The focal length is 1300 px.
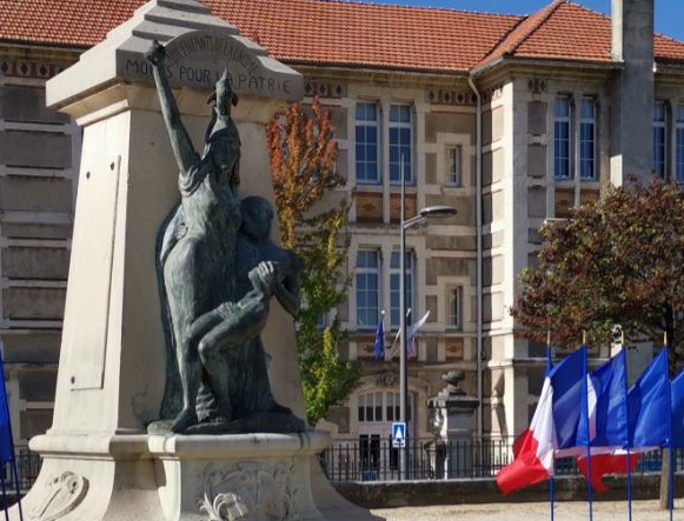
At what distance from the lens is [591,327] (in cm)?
2318

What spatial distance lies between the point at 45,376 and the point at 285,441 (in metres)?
19.8

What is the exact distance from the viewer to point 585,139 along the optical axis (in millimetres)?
33225

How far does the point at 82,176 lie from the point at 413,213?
73.0 feet

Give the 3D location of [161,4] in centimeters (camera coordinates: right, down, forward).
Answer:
(-156, -222, 1129)

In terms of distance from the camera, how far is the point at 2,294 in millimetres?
29282

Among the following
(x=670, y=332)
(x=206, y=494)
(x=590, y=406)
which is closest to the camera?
(x=206, y=494)

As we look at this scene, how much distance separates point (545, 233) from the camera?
23930 mm

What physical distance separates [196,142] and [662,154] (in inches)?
976

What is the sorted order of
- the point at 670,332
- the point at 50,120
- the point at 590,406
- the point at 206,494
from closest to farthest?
the point at 206,494, the point at 590,406, the point at 670,332, the point at 50,120

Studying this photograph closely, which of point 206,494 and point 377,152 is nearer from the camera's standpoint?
point 206,494

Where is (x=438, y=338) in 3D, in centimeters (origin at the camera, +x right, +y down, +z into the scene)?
(243, 197, 3302)

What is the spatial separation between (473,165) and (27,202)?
1134 cm

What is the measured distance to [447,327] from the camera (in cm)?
3324

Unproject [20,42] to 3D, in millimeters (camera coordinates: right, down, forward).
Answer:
(-7150, -4847, 28731)

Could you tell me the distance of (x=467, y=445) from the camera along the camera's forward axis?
23.7 metres

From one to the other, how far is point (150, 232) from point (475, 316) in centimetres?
2336

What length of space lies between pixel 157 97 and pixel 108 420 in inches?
106

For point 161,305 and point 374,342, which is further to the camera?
point 374,342

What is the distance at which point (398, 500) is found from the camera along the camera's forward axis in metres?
22.5

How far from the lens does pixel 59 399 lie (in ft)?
36.9

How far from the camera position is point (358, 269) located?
32.6 m

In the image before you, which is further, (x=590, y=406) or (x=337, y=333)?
(x=337, y=333)
